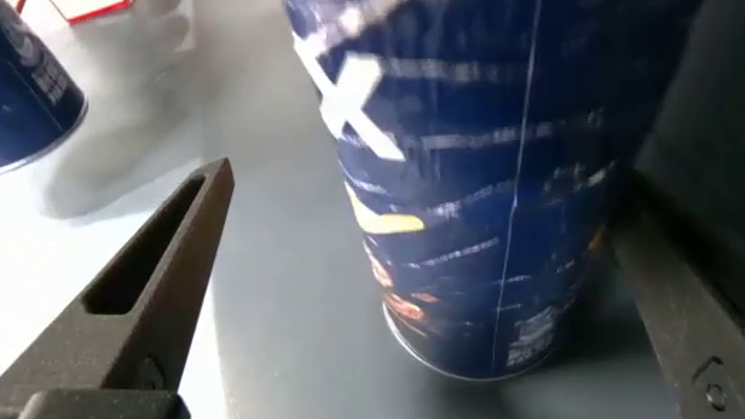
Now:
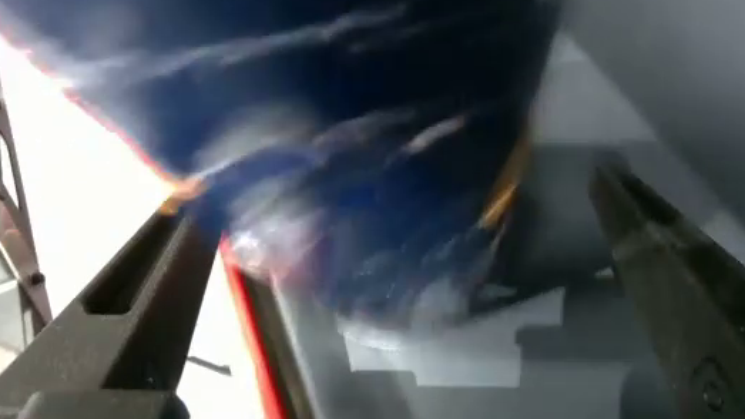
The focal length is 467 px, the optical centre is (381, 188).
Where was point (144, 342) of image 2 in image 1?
on the gripper
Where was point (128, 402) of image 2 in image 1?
on the gripper
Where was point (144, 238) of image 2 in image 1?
on the gripper
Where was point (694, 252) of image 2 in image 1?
on the gripper
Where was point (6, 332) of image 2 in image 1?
out of view
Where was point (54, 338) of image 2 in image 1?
on the gripper
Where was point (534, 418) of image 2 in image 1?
out of view
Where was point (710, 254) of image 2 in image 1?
on the gripper
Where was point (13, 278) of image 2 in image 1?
out of view
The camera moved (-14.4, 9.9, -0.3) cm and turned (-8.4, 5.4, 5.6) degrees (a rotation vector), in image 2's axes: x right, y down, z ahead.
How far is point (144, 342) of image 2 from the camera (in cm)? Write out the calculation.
In image 1: it moves with the camera, so can't triangulate
Depth ≈ 7.7 cm
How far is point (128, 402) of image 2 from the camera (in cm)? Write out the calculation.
In image 1: it moves with the camera, so can't triangulate
Depth ≈ 6.0 cm
